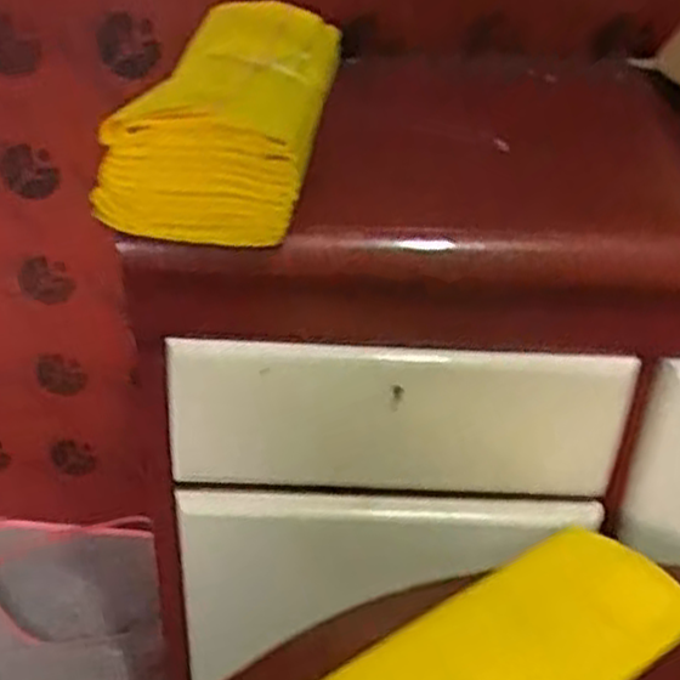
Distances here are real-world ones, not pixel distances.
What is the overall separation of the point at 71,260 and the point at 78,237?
37mm

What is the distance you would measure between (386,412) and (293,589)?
198 mm

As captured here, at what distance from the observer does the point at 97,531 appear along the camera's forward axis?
4.652 feet

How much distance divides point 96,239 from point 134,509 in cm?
48.0

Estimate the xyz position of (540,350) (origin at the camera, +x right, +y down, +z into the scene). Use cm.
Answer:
(14.4, 0.8, 68.5)

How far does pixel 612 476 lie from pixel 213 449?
312 mm

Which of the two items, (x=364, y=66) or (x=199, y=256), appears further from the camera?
(x=364, y=66)

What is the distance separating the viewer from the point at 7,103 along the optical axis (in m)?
1.11

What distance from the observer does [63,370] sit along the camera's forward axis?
4.241ft

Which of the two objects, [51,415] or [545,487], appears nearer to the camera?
[545,487]

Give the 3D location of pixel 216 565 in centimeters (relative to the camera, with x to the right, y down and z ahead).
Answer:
(-10.5, 19.2, 76.8)

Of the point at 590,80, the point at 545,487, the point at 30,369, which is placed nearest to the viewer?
the point at 545,487

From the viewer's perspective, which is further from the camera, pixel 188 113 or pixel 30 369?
pixel 30 369

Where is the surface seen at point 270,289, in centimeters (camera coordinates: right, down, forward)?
(-4.9, -3.5, 64.1)

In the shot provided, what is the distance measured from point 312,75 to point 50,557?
92.0 cm

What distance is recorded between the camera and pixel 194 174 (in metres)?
0.58

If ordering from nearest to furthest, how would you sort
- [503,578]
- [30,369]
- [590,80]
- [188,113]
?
[188,113], [503,578], [590,80], [30,369]

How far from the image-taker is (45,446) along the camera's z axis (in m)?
1.40

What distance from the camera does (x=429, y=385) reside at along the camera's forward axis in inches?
26.72

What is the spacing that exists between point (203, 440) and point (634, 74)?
0.60 m

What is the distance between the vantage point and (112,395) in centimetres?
134.5

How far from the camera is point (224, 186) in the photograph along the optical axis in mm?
586

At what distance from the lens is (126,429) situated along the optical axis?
139.7 cm
